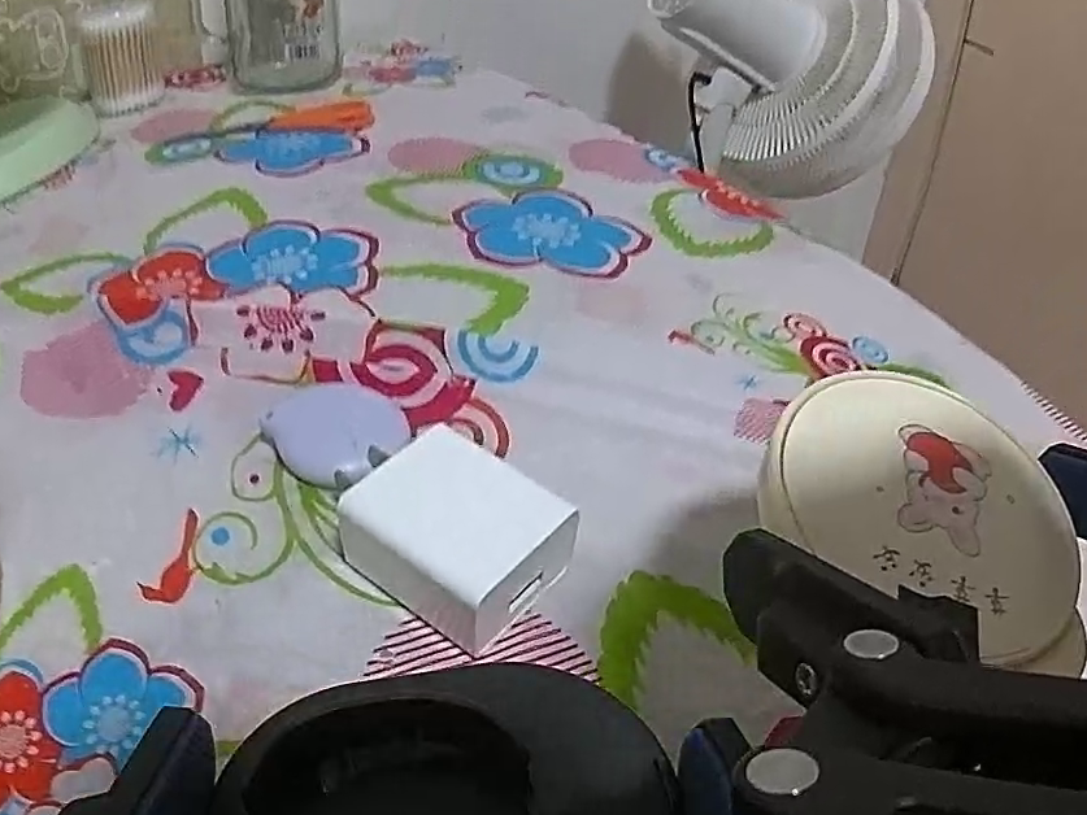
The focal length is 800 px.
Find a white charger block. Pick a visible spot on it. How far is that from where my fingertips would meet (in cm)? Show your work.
Where the fingertips would meet: at (439, 721), depth ≈ 13.1 cm
White charger block: at (449, 528), depth ≈ 18.5 cm
Forward = object depth - fingertip depth = 18.5 - 13.1 = 5.4 cm
Right of the fingertips ≈ 0.2 cm
Down from the fingertips ≈ -3.1 cm
Distance = √(forward² + right² + down²) = √(5.4² + 0.2² + (-3.1)²) = 6.2 cm
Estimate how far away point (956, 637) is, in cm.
8.2
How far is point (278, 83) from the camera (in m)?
0.470
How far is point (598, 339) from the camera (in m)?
0.274
